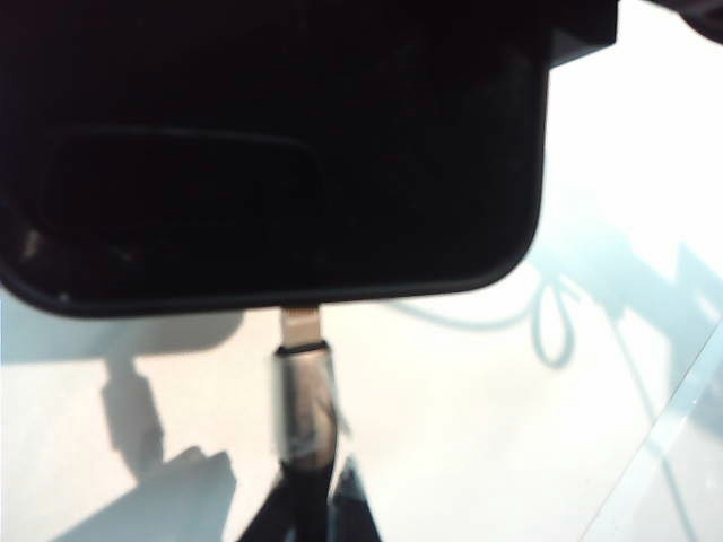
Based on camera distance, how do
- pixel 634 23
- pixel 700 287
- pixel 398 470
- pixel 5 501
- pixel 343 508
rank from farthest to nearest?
pixel 634 23 → pixel 700 287 → pixel 398 470 → pixel 5 501 → pixel 343 508

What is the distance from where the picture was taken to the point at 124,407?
0.132m

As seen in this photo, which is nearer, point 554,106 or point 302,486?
point 302,486

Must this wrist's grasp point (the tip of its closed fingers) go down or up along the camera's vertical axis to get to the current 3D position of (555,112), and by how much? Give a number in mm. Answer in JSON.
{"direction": "up", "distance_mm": 124}

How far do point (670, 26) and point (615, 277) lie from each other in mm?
255

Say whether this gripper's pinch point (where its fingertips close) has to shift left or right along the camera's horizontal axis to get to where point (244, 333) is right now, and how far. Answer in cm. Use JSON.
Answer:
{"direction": "left", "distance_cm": 2.9}

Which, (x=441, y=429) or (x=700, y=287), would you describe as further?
(x=700, y=287)

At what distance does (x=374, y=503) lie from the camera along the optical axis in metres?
0.162

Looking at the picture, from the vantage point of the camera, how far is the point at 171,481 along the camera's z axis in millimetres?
133

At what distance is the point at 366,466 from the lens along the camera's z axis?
0.164 m

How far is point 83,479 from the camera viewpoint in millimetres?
123

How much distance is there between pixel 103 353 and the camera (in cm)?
13.3

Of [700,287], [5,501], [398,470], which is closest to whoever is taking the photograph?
[5,501]

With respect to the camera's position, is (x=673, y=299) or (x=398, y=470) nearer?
(x=398, y=470)

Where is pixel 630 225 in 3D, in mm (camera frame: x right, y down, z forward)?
(146, -26, 289)

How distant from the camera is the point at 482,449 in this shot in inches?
7.50

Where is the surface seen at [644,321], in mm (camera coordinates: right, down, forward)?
(144, 26, 271)

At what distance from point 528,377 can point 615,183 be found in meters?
0.143

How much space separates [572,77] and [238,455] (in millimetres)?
272

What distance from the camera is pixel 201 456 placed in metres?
0.138

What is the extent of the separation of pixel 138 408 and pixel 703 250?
339 mm

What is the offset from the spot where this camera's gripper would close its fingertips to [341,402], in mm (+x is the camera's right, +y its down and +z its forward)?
(0, 4, 70)

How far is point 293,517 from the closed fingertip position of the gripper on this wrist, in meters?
0.015

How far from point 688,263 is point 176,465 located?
30.8 centimetres

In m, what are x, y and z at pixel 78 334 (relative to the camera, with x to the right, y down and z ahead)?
(-0.074, 0.016, 0.131)

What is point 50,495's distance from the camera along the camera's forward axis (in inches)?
4.68

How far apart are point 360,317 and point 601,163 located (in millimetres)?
191
